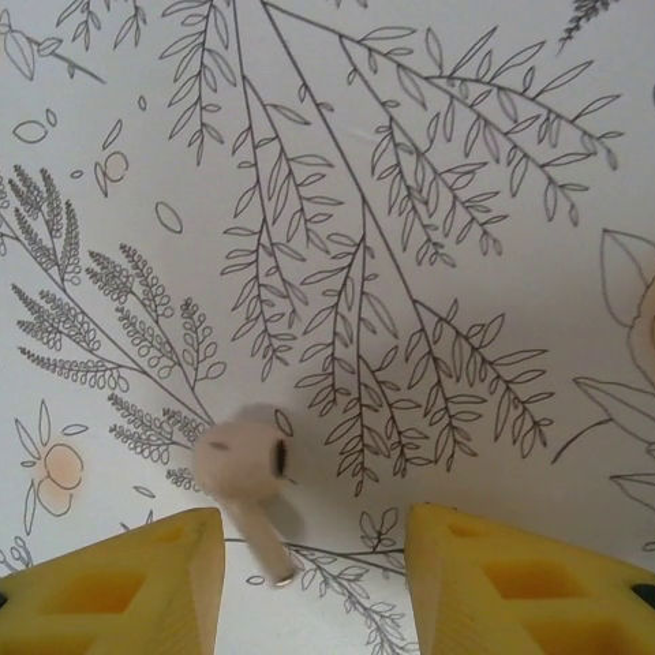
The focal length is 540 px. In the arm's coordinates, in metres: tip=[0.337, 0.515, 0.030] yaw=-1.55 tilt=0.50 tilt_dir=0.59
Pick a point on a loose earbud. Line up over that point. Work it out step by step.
Loose earbud: pixel (251, 471)
Spot straight below the gripper: (329, 509)
Gap right in the picture ≈ -0.014 m
Gap up in the picture ≈ 0.008 m
Picture right, in the arm's axes = (cos(yaw), sin(yaw)) = (cos(-1.55), sin(-1.55)) = (0.021, -1.000)
Picture up, in the arm's axes = (-sin(yaw), cos(yaw)) = (1.000, 0.021)
Move = gap right * picture right + gap up * picture up = -0.014 * (0.021, -1.000) + 0.008 * (1.000, 0.021) = (0.008, 0.014) m
Target = tip + move = (0.337, 0.515) + (0.008, 0.014) = (0.345, 0.529) m
Distance to move = sqrt(0.008^2 + 0.014^2) = 0.016 m
Lined up before the move (within 0.02 m)? 0.016 < 0.02, so yes
